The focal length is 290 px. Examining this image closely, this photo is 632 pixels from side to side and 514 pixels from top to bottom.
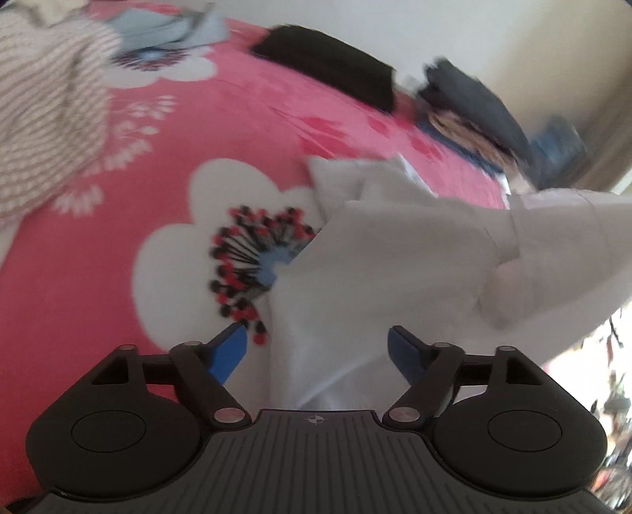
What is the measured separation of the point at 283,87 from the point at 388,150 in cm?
19.4

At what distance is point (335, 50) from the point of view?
49.8 cm

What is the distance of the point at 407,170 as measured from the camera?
1.265 ft

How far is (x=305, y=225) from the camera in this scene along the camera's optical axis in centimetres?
28.6

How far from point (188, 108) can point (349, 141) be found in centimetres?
22.4

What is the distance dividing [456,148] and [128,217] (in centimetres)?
57.9

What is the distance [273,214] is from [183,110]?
0.602ft

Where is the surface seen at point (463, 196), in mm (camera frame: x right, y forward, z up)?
(249, 447, 105)

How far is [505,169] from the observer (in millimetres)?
529

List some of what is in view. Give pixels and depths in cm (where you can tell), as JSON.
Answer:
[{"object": "white shirt", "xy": [395, 257]}, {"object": "pink quilt", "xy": [236, 131], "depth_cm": 31.5}]

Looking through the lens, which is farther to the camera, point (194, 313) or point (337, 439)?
point (194, 313)

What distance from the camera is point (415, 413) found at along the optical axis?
0.06 metres

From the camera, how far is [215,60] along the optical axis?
384mm

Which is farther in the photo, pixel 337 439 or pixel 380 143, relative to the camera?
pixel 380 143

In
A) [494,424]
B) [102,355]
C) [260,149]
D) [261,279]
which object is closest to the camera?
[494,424]

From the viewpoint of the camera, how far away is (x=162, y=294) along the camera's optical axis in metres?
0.20

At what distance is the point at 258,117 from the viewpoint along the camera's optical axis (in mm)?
343

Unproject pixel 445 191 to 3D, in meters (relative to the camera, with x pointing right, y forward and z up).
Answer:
(0.205, 0.430, 0.107)
